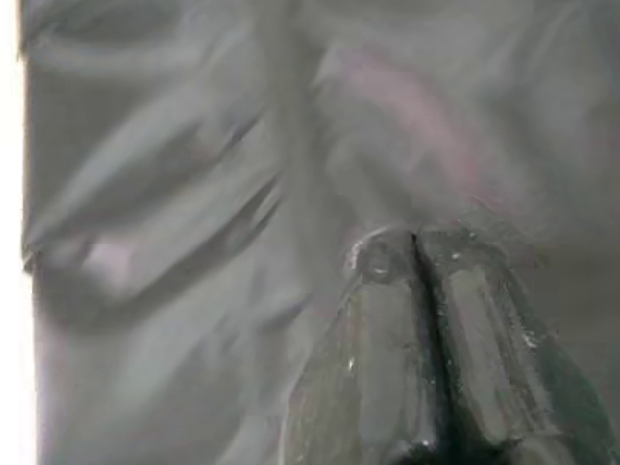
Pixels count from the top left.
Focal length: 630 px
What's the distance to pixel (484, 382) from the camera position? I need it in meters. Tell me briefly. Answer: The distance from the camera to pixel (484, 382) is 0.060 meters.
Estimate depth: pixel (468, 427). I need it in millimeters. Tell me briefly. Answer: Relative to the camera, pixel (468, 427) sits at a depth of 59 millimeters.
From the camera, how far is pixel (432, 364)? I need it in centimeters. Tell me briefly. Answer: From the lens, pixel (432, 364) is about 6.3 centimeters away.
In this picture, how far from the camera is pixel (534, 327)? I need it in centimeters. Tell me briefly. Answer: Measured from the camera, pixel (534, 327) is 6.6 centimeters away.
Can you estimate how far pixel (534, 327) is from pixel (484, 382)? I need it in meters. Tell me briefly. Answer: The Euclidean distance from pixel (484, 382) to pixel (534, 327) measures 0.010 meters.
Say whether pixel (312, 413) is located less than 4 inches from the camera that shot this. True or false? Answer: true
